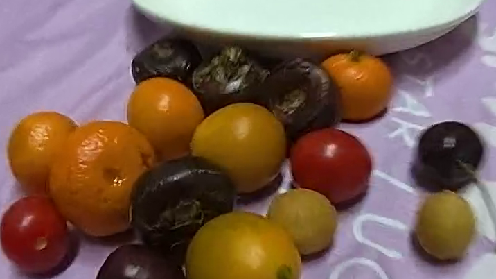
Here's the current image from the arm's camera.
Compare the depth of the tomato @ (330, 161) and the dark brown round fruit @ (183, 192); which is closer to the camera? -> The dark brown round fruit
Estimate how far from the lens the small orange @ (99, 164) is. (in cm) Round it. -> About 15 cm
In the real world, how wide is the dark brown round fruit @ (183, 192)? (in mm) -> About 36 mm
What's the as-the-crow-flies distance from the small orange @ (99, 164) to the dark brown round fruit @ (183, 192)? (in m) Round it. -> About 0.04 m
